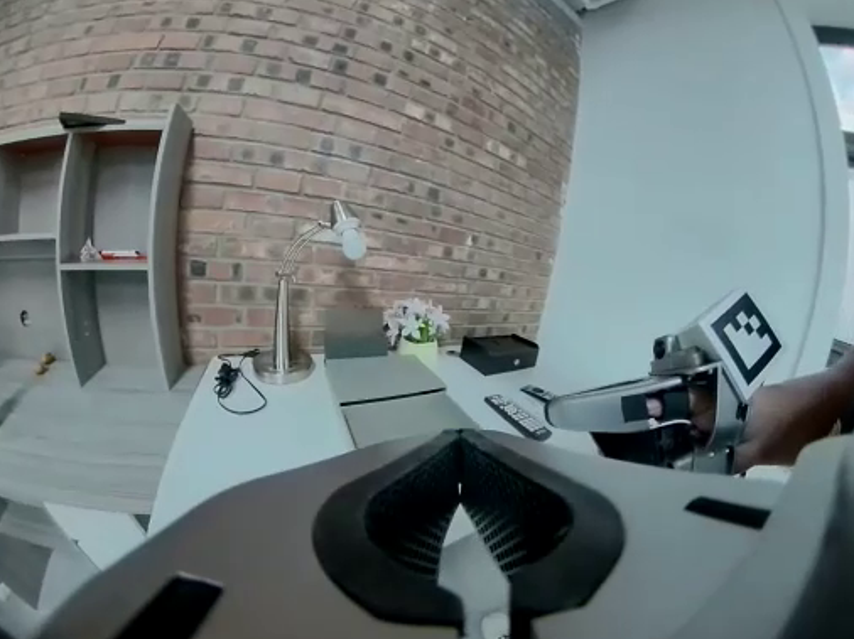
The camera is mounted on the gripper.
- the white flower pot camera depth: 0.74m.
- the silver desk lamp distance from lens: 0.54m.
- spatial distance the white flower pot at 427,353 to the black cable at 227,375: 0.52m.
